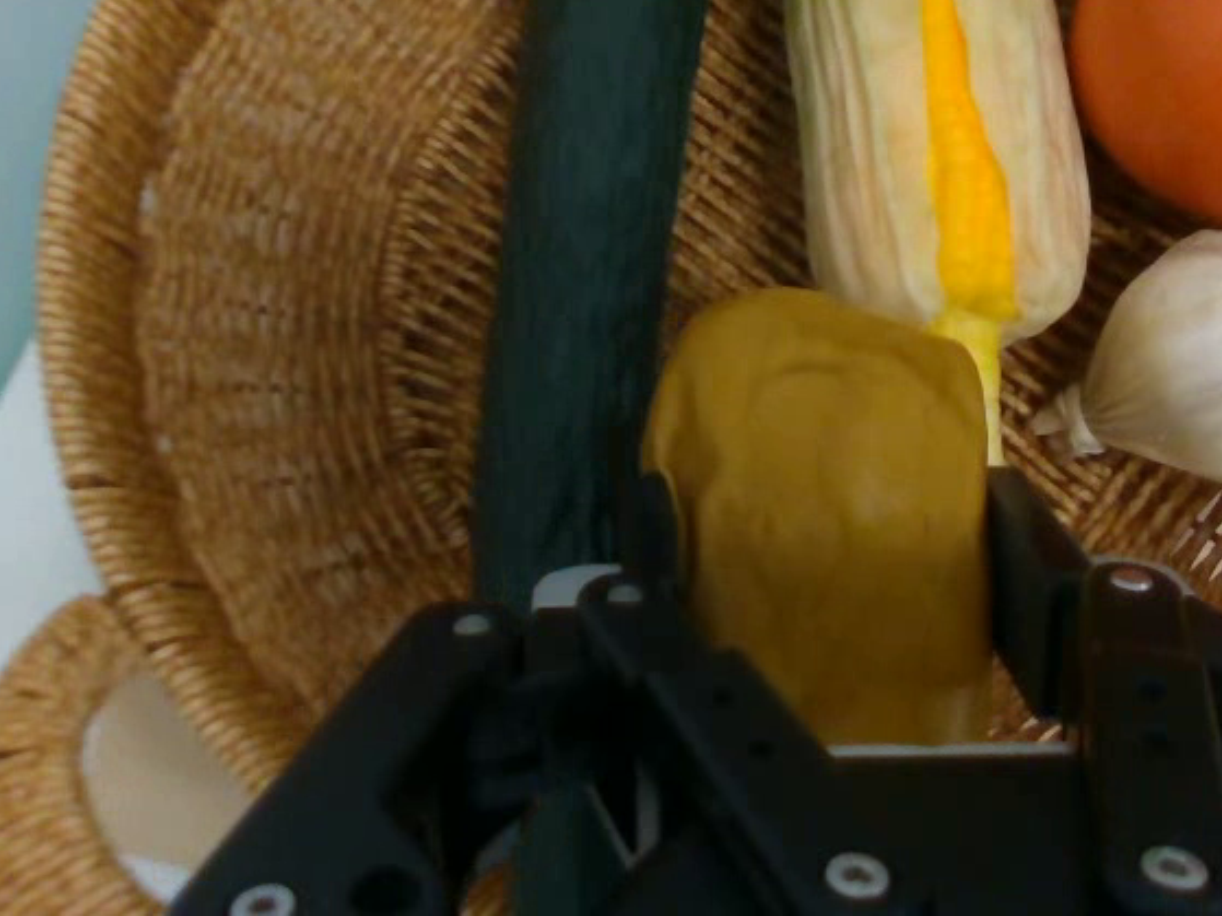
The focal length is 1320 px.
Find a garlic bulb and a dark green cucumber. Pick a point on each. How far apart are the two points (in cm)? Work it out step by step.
Garlic bulb: pixel (1207, 359), depth ≈ 24.2 cm
Dark green cucumber: pixel (597, 197), depth ≈ 26.3 cm
Offset in the image plane ≈ 11.6 cm
Depth offset = 26.3 - 24.2 = 2.1 cm
Total distance = √(offset in the image plane² + depth offset²) = √(11.6² + 2.1²) = 11.8 cm
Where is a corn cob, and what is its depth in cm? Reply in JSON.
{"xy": [934, 86], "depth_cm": 25.4}
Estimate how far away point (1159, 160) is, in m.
0.26
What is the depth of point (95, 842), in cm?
30.6
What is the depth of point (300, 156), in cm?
30.6
